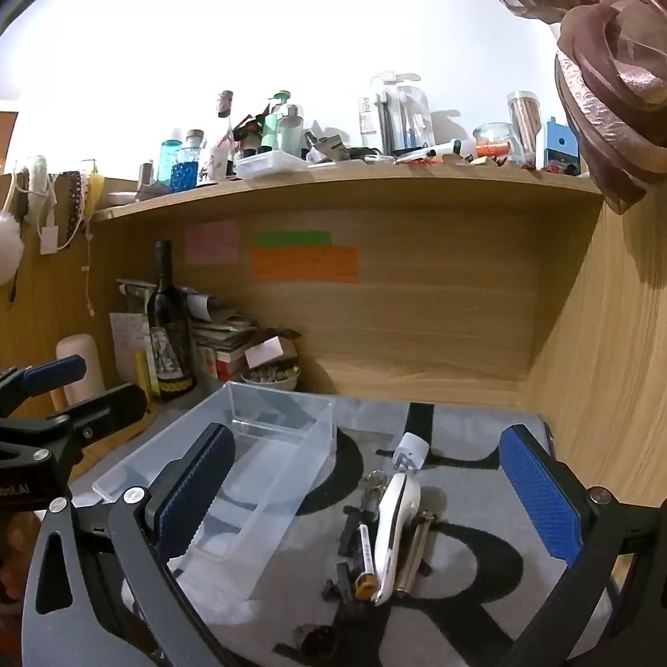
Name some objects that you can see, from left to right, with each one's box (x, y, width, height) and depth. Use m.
clear plastic bin: [93, 382, 243, 220], 0.413 m
dark wine bottle: [147, 240, 49, 161], 0.426 m
small glass vial: [170, 129, 34, 64], 0.358 m
clear plastic bin: [234, 150, 74, 30], 0.281 m
black plastic part: [321, 579, 21, 23], 0.198 m
black plastic part: [337, 561, 31, 62], 0.181 m
black plastic part: [338, 506, 36, 52], 0.290 m
small blue box: [538, 117, 43, 58], 0.283 m

